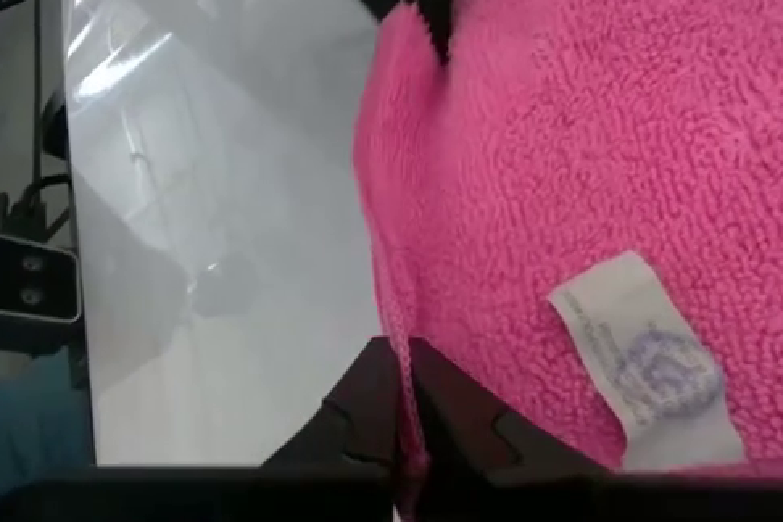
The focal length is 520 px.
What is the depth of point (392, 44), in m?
0.18
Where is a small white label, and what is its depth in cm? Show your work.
Pixel: (653, 369)
Edges: (599, 393), (704, 347)
Size in the image = √((704 − 599)² + (393 − 347)²) = 115 px
Physical size ≈ 2.4 cm
Distance = focal length × physical size / size in the image = 520 × 2.4 / 115 = 10.9 cm
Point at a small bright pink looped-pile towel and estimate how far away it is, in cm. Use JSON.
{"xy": [635, 120], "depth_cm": 13.5}
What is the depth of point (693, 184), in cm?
12.3
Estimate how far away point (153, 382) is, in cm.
22.1
